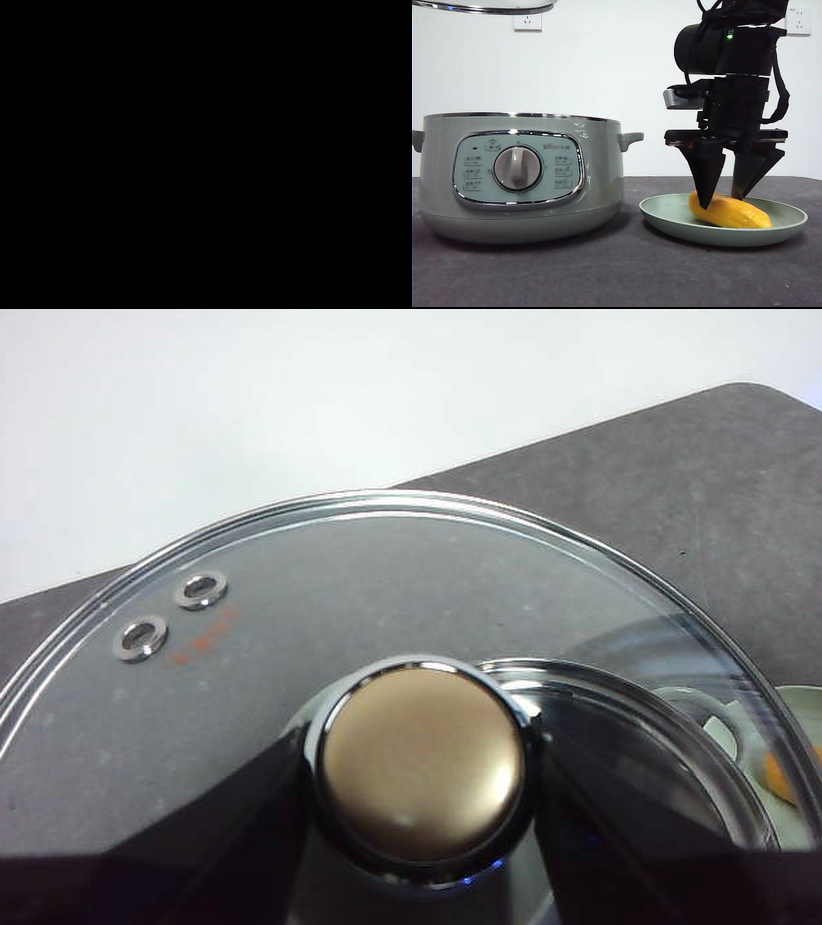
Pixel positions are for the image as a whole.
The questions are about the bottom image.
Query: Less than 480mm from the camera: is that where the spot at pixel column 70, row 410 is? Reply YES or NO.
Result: NO
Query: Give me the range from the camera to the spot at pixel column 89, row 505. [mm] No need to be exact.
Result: 673
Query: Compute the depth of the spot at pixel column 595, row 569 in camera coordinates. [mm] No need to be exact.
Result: 216
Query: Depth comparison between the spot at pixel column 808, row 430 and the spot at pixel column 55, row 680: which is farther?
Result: spot at pixel column 808, row 430
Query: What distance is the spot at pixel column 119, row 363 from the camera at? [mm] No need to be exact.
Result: 599
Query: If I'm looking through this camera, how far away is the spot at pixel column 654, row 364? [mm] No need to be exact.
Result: 850
